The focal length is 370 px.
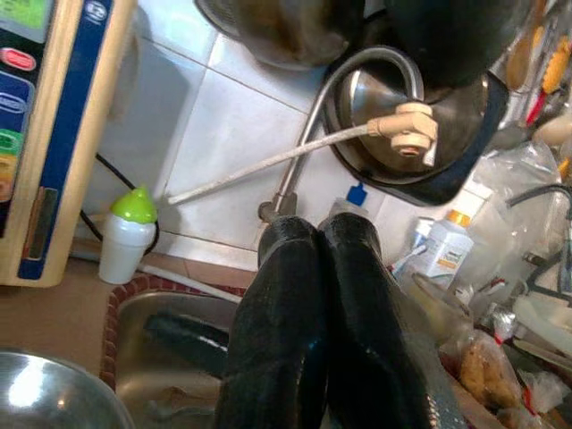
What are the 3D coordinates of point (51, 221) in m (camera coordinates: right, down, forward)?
(-0.204, 0.006, 0.305)

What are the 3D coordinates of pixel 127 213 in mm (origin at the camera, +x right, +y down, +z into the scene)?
(-177, -1, 390)

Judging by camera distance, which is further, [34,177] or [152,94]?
[152,94]

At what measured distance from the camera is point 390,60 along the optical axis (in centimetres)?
45.0

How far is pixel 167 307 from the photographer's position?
448mm

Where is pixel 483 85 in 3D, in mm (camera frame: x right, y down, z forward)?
(308, -203, 557)

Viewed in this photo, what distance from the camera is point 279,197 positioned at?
541 millimetres

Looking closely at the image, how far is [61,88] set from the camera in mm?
274

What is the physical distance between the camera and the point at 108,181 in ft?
1.510

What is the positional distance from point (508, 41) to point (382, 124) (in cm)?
20.1

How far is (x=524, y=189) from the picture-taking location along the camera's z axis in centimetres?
76.6

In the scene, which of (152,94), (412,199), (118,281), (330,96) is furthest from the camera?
(412,199)

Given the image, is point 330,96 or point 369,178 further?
point 369,178

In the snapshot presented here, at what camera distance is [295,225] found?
0.310ft

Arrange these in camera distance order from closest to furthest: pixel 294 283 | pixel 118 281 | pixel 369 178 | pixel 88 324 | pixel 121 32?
pixel 294 283
pixel 121 32
pixel 88 324
pixel 118 281
pixel 369 178

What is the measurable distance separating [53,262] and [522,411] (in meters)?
0.624

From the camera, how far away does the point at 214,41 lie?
0.465m

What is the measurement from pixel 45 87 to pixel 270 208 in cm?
33.6

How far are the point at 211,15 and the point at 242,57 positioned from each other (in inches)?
2.61

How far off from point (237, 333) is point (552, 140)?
2.825 ft

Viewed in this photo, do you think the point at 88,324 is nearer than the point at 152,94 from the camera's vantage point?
Yes

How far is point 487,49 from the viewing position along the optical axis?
0.430m

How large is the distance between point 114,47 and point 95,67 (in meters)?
0.022
